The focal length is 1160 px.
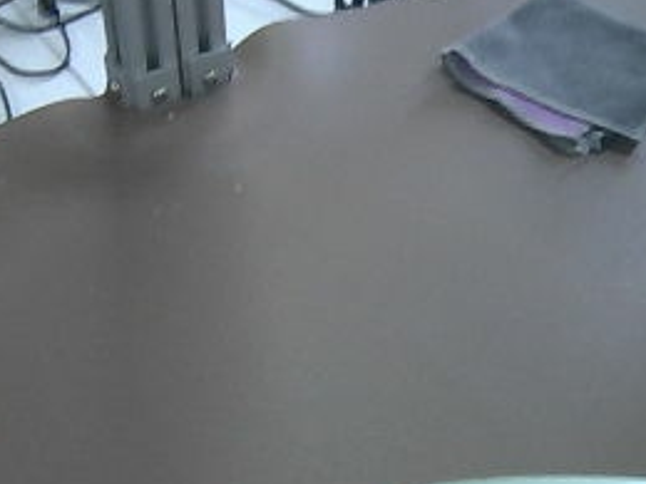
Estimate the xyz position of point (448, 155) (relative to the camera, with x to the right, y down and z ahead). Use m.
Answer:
(0.073, -0.050, 0.672)

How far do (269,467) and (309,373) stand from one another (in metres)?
0.057

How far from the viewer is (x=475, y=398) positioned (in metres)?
0.536

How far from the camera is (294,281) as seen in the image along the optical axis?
59.4 cm

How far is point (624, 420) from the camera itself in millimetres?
524

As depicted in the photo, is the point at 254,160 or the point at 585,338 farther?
the point at 254,160

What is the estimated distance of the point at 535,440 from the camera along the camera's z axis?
1.694 ft

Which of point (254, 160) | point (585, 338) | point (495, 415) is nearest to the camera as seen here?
point (495, 415)

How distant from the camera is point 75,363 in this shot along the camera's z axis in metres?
0.555

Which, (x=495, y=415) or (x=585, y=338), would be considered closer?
(x=495, y=415)

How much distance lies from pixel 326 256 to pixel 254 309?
0.168 feet

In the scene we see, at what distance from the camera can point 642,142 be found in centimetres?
68.2

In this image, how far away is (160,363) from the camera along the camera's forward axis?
554 millimetres

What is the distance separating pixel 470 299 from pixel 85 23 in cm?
48.6

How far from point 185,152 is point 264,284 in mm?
115

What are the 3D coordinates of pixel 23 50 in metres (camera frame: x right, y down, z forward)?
(-0.221, -0.141, 0.919)

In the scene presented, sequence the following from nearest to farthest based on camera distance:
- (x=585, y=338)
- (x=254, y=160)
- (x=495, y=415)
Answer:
1. (x=495, y=415)
2. (x=585, y=338)
3. (x=254, y=160)

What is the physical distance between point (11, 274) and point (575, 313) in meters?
0.281

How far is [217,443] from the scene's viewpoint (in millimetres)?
520

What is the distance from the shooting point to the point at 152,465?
20.14 inches

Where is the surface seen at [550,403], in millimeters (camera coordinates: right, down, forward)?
(106, 76, 534)

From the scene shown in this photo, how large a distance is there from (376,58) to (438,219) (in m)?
0.155

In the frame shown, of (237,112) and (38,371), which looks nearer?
(38,371)
